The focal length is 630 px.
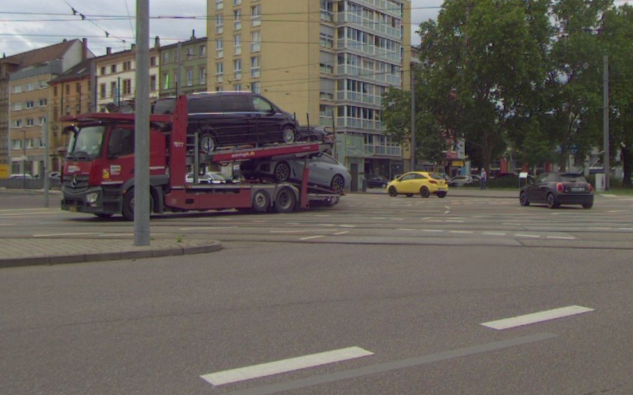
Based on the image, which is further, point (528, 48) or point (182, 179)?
point (528, 48)

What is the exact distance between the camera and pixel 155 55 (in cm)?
7919

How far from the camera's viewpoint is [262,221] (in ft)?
47.9

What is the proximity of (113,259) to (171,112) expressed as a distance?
33.7ft

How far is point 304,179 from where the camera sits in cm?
2241

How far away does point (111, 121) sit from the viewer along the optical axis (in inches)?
680

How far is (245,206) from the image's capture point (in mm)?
20724

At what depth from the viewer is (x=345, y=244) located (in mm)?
10656

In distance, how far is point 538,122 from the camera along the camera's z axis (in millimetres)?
60403

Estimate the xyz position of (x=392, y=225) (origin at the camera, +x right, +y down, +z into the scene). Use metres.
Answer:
(1.64, 0.59, 13.73)

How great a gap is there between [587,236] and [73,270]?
352 inches

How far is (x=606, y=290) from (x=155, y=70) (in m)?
77.7

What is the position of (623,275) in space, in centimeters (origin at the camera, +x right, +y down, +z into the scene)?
(393, 96, 813)

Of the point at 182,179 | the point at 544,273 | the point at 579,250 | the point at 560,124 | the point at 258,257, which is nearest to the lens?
the point at 544,273

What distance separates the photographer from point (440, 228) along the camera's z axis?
13482mm

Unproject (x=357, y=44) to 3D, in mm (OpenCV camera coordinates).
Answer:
(4480, -16217, 68626)

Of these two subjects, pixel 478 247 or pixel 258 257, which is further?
pixel 478 247

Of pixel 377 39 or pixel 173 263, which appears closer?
pixel 173 263

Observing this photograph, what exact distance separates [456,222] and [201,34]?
2526 inches

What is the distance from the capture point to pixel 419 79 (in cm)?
6360

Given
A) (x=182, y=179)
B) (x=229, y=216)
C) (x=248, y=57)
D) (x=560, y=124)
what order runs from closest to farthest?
(x=229, y=216)
(x=182, y=179)
(x=560, y=124)
(x=248, y=57)

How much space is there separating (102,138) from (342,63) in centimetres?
5141

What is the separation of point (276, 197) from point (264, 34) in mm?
48958
